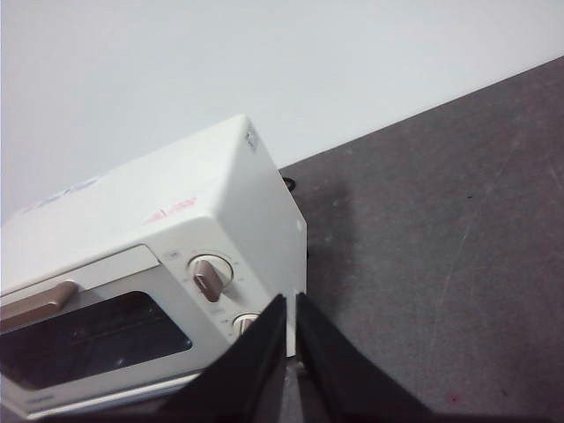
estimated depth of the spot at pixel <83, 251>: 32.5 cm
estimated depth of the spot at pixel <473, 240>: 43.4 cm
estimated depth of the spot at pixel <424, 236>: 46.9 cm
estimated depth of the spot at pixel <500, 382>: 30.9 cm
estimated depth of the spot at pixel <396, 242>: 48.1 cm
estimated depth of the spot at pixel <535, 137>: 52.7 cm
